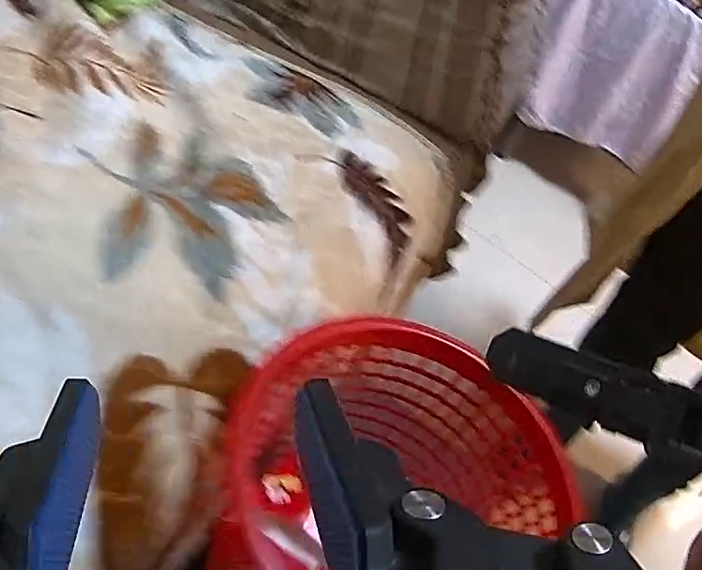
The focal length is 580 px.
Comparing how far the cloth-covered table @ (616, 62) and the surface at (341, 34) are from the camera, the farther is the cloth-covered table @ (616, 62).
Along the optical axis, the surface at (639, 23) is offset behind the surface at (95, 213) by 1.17 m.
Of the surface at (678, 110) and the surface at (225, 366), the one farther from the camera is the surface at (678, 110).
